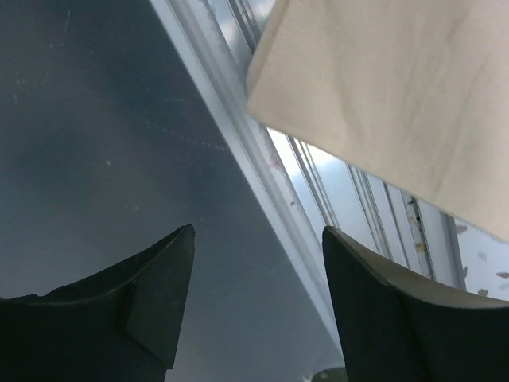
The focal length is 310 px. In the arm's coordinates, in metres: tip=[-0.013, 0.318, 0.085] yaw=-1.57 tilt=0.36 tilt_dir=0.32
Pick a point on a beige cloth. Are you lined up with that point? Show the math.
Beige cloth: pixel (393, 85)
Spot straight below the gripper: (270, 171)
Offset right in the picture ~ 0.067 m
Offset up in the picture ~ 0.056 m
Picture right, in the arm's axes = (cos(yaw), sin(yaw)) = (cos(-1.57), sin(-1.57)) = (0.001, -1.000)
Picture up, in the arm's axes = (-sin(yaw), cos(yaw)) = (1.000, 0.001)
Move = offset right * picture right + offset up * picture up = 0.067 * (0.001, -1.000) + 0.056 * (1.000, 0.001) = (0.056, -0.067) m
Goal = tip + move = (-0.013, 0.318) + (0.056, -0.067) = (0.043, 0.251) m
Distance to move = sqrt(0.056**2 + (-0.067)**2) = 0.087 m
Lined up (within 0.02 m)? 0.087 >= 0.02, so no
